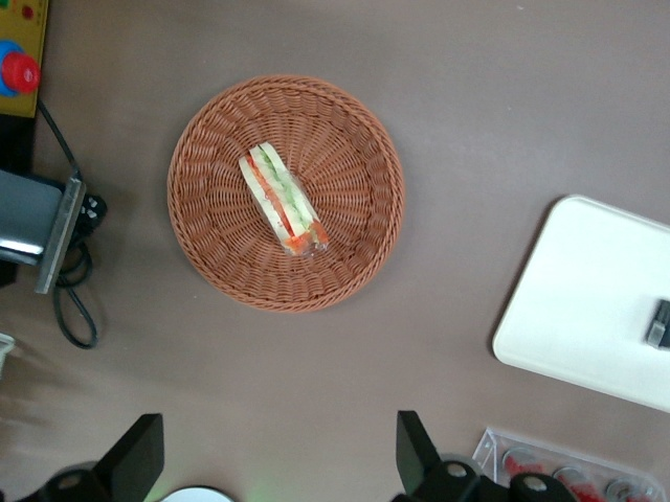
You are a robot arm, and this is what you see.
width of the round reddish-brown wicker basket: 11.5 inches
the sandwich distance from lens: 18.1 inches
the cream tray depth value: 24.0 inches
